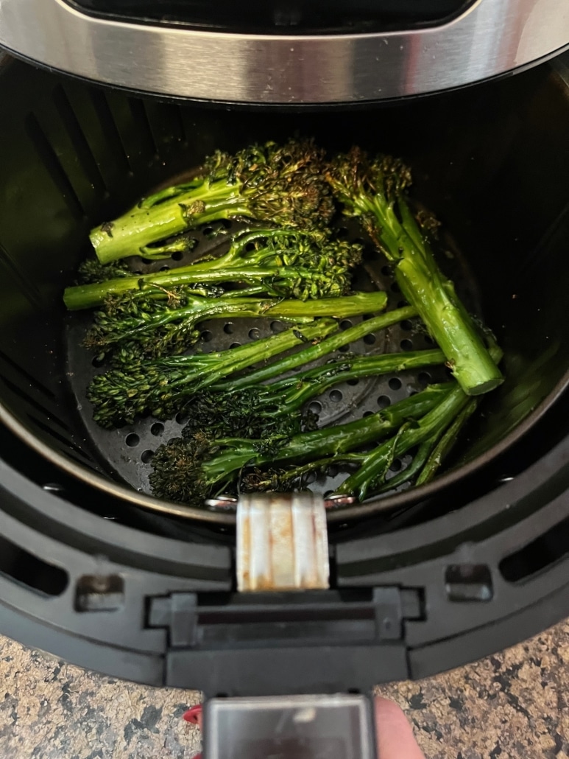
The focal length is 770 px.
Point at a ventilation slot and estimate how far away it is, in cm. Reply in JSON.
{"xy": [78, 140], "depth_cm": 35.0}
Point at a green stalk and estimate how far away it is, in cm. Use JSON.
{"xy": [216, 309], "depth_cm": 36.6}
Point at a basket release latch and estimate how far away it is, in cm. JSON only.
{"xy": [281, 542], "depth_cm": 24.2}
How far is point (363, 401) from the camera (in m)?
0.373
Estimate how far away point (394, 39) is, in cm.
26.1
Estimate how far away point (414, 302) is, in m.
0.366
